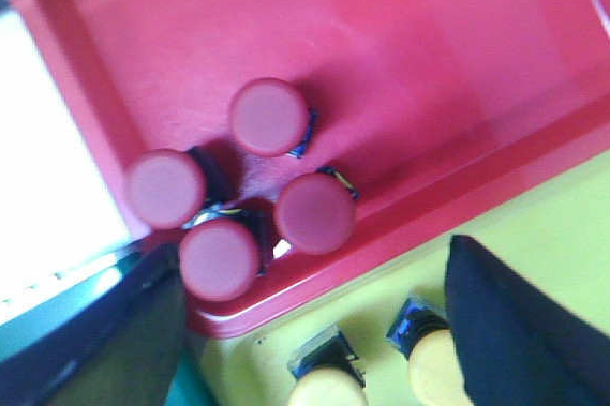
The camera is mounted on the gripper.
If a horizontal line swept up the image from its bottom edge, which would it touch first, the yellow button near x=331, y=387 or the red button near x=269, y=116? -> The yellow button
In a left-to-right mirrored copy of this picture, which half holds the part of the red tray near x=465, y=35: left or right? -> Left
